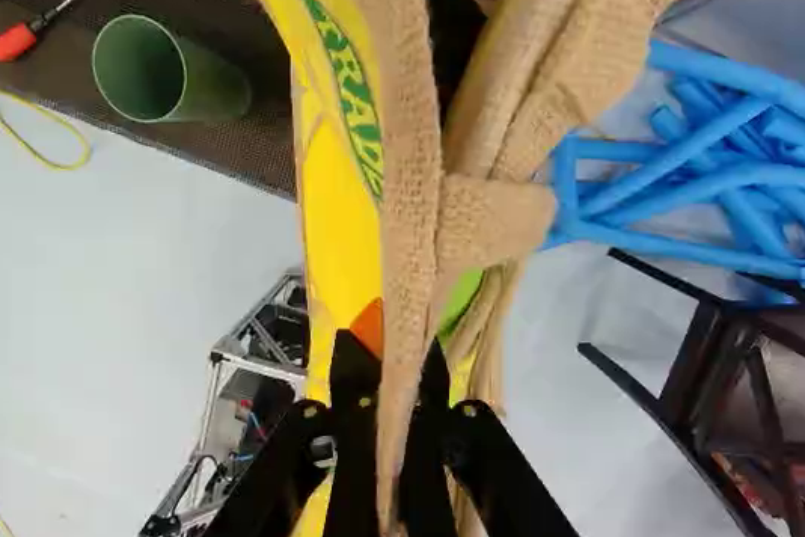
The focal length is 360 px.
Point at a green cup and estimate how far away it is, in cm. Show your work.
Location: (154, 76)
Edges: (146, 122), (189, 41)
Span in the image = √((189 - 146)² + (122 - 41)²) = 92 px
Real span ≈ 8.9 cm
Depth = focal length · real span / span in the image = 360 · 8.9 / 92 = 34.8 cm
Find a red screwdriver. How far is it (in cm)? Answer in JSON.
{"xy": [20, 38], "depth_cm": 44.6}
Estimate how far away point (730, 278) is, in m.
1.18
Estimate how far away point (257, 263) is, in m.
1.23
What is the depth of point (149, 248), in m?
1.22
